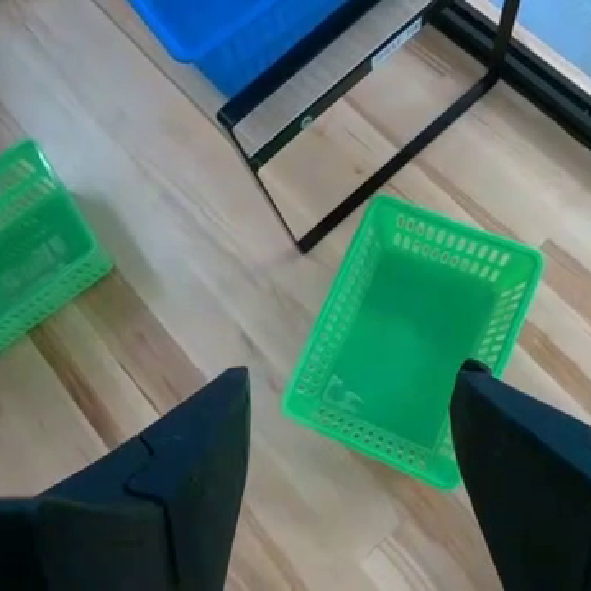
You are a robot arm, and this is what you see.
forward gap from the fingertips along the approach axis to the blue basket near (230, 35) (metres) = 0.14
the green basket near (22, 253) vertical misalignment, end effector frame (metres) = down 0.07
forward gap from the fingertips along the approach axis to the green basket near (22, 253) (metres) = 0.33
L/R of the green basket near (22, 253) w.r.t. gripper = left
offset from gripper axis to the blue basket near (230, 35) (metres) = left 0.04, up 0.08
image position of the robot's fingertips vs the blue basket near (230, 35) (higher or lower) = lower
